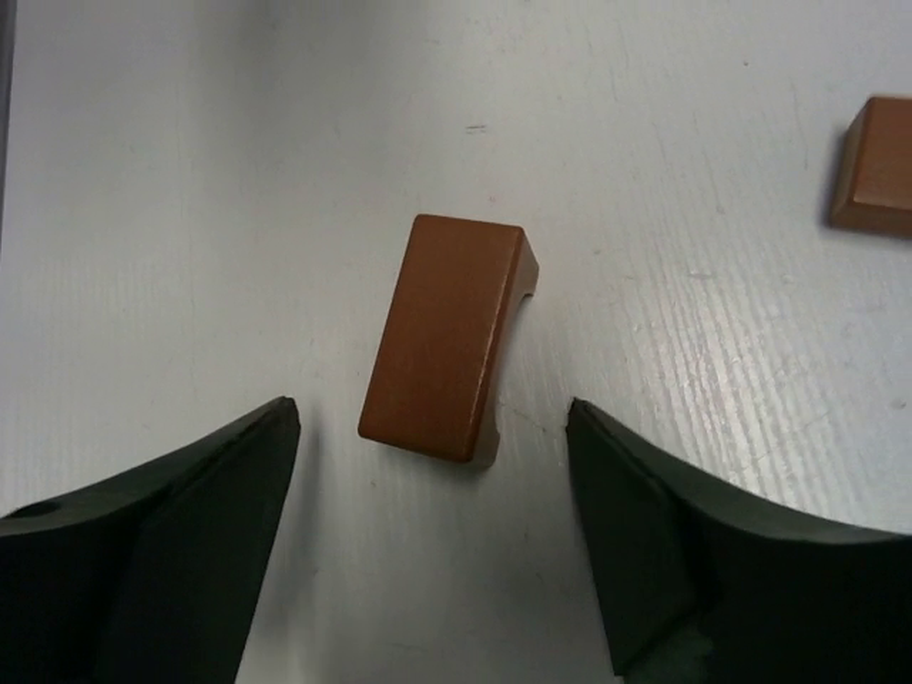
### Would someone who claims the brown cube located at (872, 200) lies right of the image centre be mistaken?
No.

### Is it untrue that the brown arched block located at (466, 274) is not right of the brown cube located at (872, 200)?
No.

